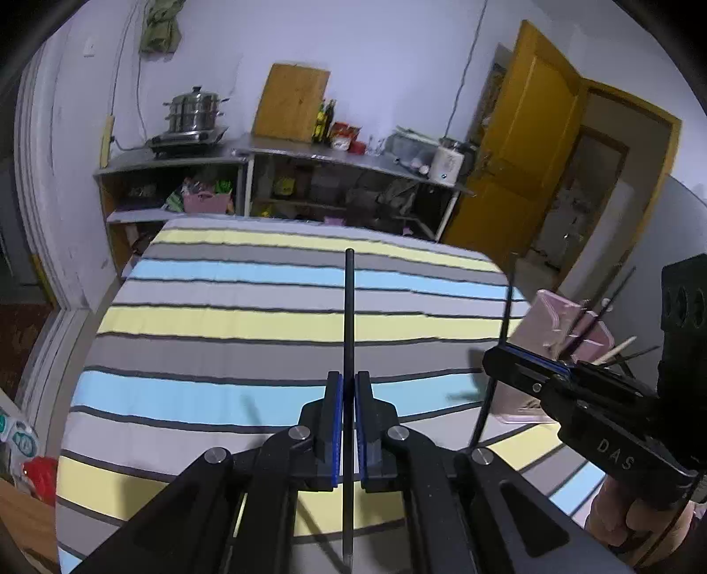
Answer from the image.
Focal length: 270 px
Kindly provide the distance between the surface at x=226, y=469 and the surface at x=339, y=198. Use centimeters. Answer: roughly 154.2 cm
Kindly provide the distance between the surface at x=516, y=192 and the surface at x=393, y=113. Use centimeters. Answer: roughly 91.9 cm
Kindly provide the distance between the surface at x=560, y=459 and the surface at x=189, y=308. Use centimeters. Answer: roughly 53.1 cm
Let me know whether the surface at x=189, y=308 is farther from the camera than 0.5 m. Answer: no
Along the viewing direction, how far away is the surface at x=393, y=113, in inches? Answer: roughly 49.7 in
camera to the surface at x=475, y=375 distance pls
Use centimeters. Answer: roughly 32.9 cm
